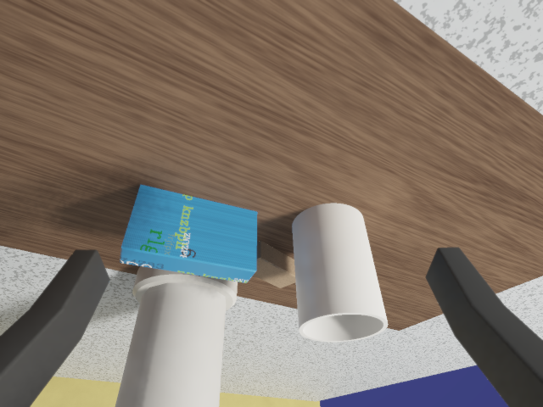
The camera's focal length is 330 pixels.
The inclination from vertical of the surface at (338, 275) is 0 deg.
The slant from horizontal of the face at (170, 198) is 90 deg.
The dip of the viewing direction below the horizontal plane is 39 deg.
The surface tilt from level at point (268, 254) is 90 deg.
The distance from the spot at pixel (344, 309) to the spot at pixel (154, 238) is 4.3 inches.
